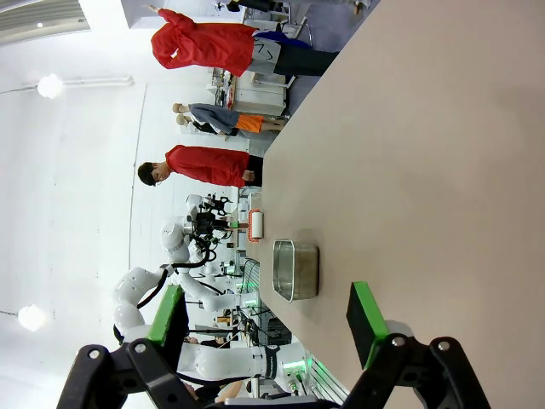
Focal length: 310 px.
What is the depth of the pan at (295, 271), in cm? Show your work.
Actual size ≈ 11.4 cm
Edge pixels: (295, 241), (295, 300)
Apparent size = 300 - 241 = 59 px
Distance = focal length · actual size / apparent size = 310 · 11.4 / 59 = 59.9 cm
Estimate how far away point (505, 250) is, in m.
0.20
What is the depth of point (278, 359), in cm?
101.0
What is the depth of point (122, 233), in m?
4.26
